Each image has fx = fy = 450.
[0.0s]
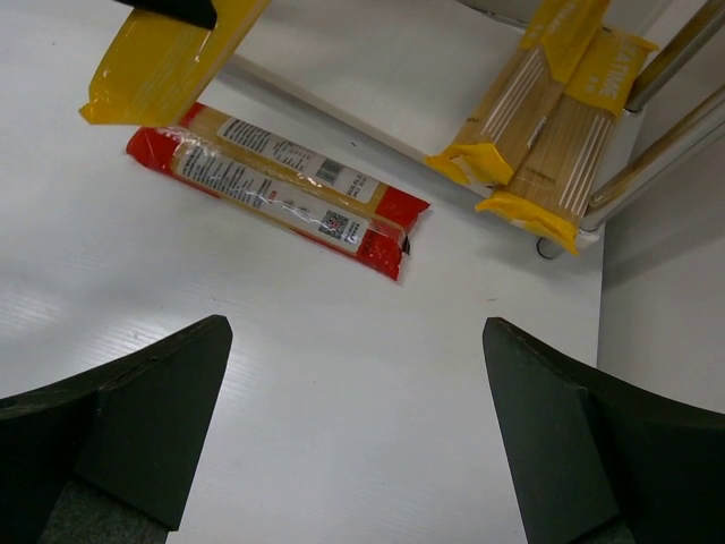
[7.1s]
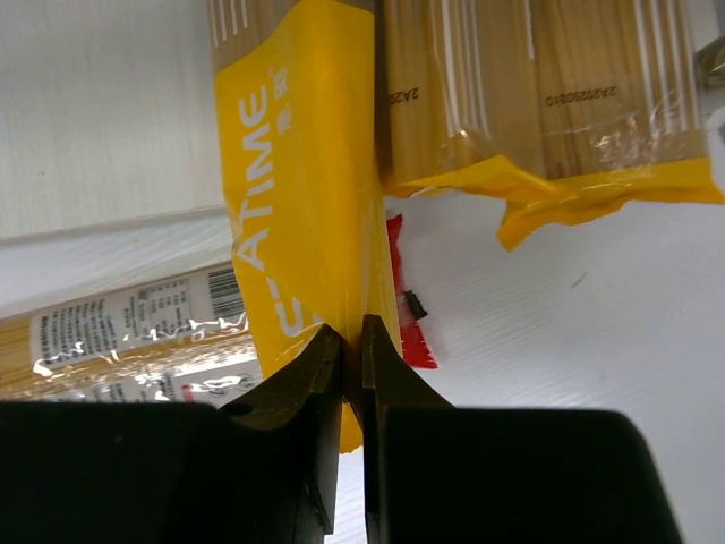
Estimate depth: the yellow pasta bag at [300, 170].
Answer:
13.9 cm
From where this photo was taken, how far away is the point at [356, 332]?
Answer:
12.4 cm
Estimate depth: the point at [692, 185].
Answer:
17.1 cm
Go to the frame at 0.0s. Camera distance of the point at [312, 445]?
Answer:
37.3 cm
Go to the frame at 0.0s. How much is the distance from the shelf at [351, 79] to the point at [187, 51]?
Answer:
16.1 cm
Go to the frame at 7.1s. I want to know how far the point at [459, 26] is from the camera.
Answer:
14.9 cm
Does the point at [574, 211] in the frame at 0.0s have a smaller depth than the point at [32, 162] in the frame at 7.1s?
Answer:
no
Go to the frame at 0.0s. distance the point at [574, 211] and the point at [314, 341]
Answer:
25.1 cm
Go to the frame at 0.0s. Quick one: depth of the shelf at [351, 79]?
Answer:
42.3 cm
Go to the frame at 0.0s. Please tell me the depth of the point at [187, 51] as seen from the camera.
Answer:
30.9 cm
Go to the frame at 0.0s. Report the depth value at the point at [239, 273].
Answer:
41.5 cm
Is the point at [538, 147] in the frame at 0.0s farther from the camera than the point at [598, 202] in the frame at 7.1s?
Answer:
yes
